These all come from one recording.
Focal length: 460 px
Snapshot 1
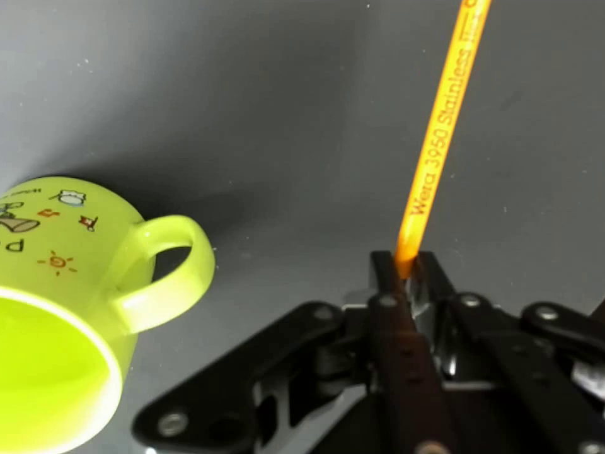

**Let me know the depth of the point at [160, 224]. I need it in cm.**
Its depth is about 22.6 centimetres.

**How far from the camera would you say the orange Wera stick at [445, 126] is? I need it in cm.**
The depth is 13.4 centimetres.

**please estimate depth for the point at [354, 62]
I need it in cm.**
Approximately 22.8 centimetres.

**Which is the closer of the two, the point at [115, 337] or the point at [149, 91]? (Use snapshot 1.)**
It's the point at [115, 337].

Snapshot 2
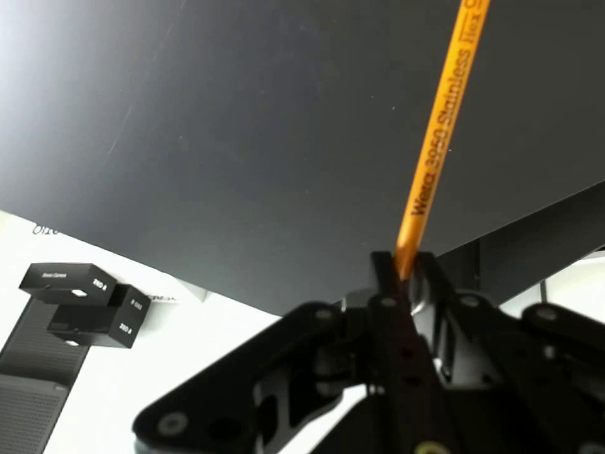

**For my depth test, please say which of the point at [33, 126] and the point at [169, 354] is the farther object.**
Looks like the point at [169, 354].

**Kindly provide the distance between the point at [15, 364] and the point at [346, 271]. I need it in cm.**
Estimated: 121.8 centimetres.

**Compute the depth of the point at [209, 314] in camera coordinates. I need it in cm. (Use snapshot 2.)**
Roughly 130.0 centimetres from the viewpoint.

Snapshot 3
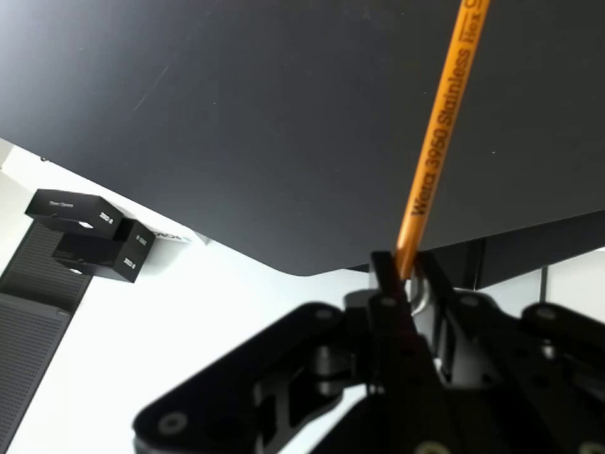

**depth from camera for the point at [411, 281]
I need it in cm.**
I'd estimate 16.7 centimetres.

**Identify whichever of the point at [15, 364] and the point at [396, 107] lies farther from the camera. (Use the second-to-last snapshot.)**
The more distant is the point at [15, 364].

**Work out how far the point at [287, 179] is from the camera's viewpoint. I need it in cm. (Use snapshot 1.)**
Close to 25.4 centimetres.

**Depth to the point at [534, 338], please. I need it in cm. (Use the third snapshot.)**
About 10.5 centimetres from the camera.

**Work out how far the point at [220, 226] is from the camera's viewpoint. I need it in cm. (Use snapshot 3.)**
Depth: 78.8 centimetres.

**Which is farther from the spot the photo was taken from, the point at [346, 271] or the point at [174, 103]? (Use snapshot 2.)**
The point at [346, 271], I'd say.

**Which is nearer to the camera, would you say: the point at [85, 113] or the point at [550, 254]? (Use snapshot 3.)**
The closer one is the point at [85, 113].

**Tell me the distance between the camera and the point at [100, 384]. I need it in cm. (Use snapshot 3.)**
Looks like 125.1 centimetres.

